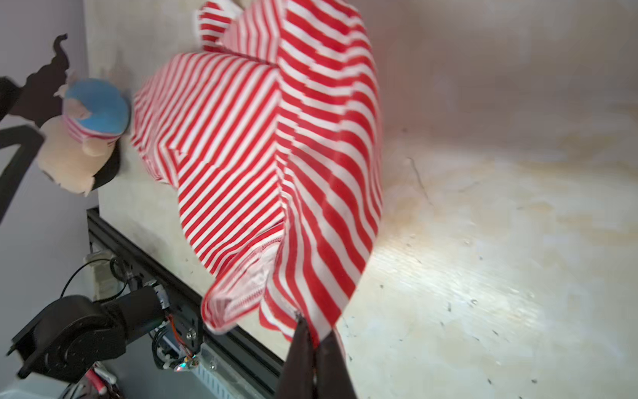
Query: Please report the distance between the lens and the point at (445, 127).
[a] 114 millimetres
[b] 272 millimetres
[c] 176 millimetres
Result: [c]
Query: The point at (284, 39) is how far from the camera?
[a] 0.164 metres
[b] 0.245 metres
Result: [a]
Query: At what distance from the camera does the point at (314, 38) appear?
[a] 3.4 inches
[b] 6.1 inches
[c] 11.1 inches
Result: [b]
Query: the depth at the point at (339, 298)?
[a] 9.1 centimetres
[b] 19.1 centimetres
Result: [a]
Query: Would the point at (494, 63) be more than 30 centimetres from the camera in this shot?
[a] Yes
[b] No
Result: [b]
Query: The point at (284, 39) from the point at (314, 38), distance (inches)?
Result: 0.9 inches
